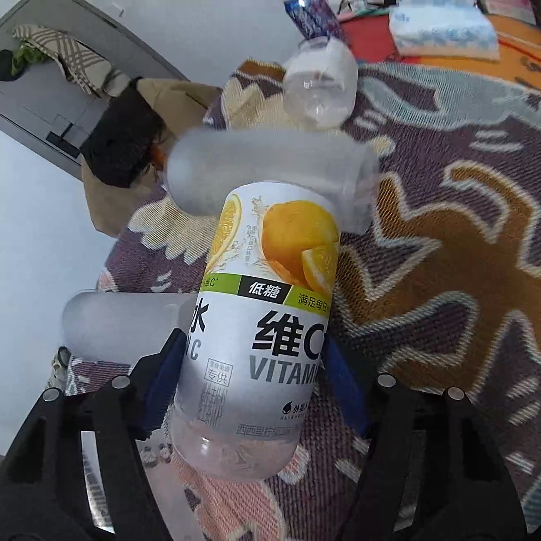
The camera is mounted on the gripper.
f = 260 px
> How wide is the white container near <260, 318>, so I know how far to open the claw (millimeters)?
That'd be about 54 millimeters.
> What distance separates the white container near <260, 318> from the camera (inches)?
Roughly 3.5 inches from the viewpoint.
